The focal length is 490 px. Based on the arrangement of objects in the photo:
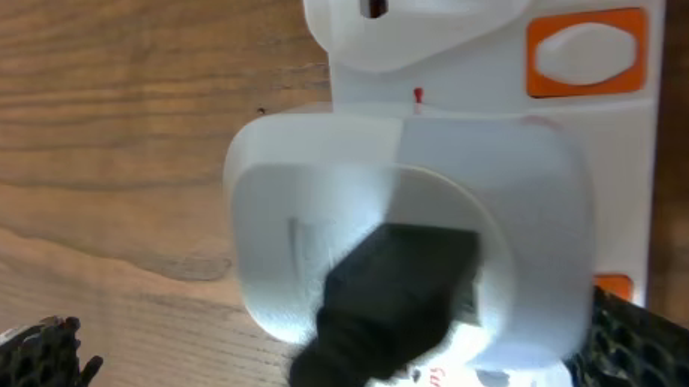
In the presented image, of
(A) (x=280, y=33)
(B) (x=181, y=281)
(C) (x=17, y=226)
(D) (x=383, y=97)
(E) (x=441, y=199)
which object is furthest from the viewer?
(C) (x=17, y=226)

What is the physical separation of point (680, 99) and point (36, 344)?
0.456ft

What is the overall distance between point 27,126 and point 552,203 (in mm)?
210

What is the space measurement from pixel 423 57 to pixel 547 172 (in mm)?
37

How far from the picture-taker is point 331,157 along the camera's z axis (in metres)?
0.083

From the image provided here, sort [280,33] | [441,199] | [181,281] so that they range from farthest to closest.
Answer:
[181,281], [280,33], [441,199]

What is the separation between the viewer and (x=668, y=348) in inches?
2.97

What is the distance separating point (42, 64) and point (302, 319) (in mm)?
162

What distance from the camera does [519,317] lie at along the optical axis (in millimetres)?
80

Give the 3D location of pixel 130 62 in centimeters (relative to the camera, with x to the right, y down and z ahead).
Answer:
(-7.7, -4.7, 16.6)

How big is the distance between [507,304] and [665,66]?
0.236 ft

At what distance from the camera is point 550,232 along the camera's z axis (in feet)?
0.253

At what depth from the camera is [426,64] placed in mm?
102

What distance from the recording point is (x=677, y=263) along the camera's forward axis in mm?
124

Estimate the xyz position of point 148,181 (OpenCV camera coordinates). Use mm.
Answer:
(-75, -5, 180)

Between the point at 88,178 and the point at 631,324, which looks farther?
the point at 88,178

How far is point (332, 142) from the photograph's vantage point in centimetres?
8.5

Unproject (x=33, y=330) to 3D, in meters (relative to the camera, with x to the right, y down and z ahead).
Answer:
(-0.056, 0.025, 0.083)

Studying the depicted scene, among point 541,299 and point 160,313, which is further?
point 160,313

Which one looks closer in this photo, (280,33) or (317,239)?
(317,239)

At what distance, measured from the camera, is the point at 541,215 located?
77 mm

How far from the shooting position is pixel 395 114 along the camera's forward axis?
0.301 ft

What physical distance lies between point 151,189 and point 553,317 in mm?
147
